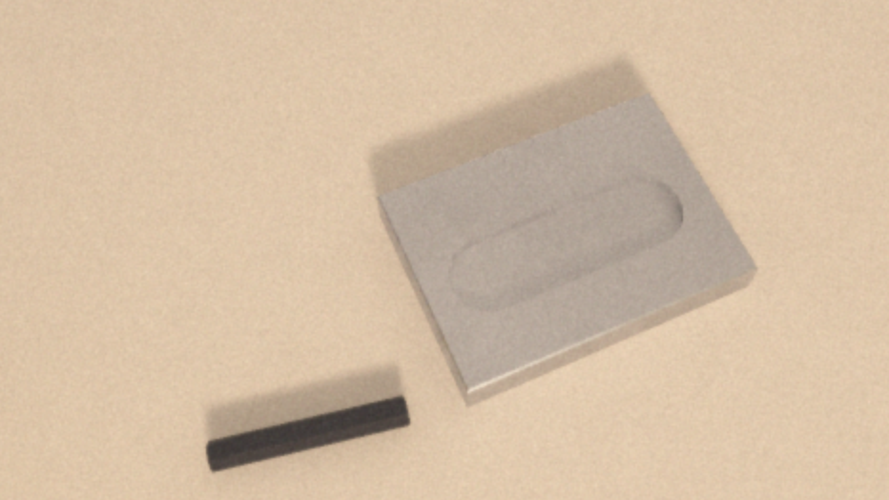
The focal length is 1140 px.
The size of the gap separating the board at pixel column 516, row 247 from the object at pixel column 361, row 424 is 0.5 inches.
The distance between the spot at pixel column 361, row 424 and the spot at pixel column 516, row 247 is 2.1 inches.
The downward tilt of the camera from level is 64°.
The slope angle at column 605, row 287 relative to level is 0°.
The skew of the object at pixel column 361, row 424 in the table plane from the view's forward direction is 79°.
